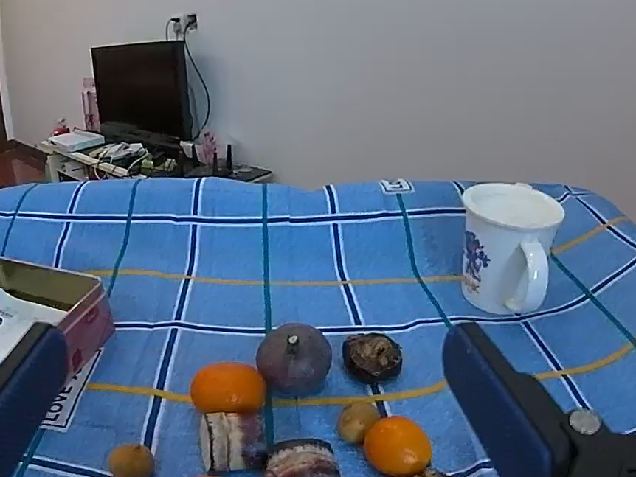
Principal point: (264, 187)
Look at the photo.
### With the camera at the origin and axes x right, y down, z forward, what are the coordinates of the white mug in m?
(0.213, 0.040, 0.329)

